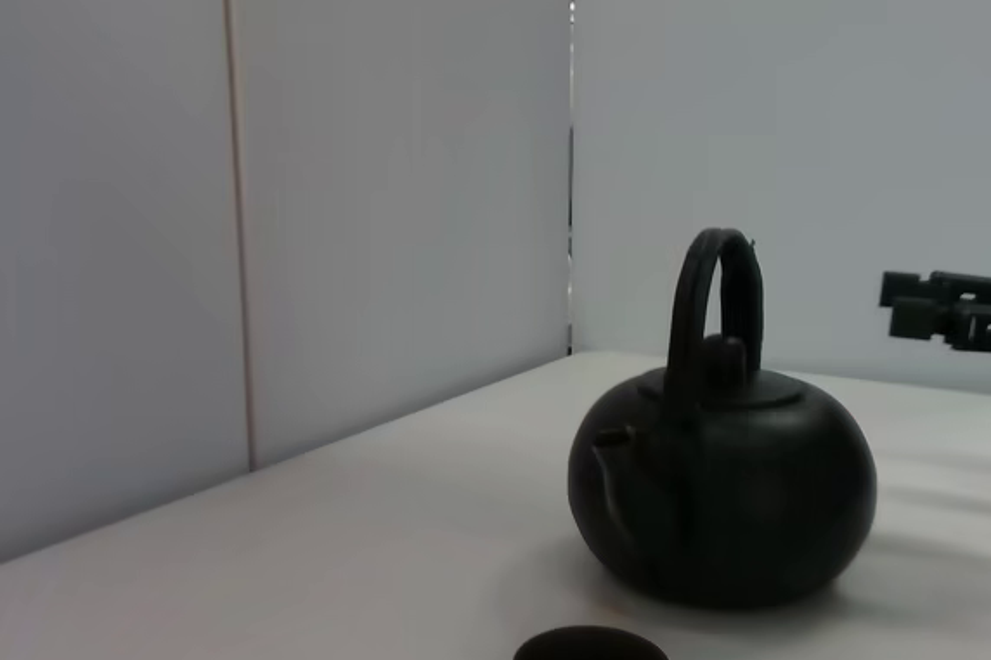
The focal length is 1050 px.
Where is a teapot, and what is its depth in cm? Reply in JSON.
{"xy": [725, 484], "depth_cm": 41.3}
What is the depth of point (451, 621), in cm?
43.7
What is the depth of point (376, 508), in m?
0.569
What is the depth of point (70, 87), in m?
0.503
